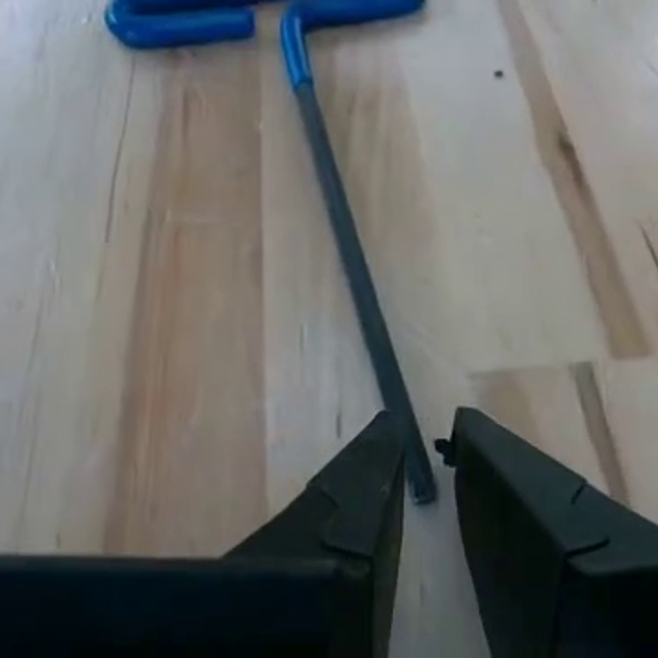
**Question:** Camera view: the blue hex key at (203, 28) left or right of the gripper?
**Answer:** left

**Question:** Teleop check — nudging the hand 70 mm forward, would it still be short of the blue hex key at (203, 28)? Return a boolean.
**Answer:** true

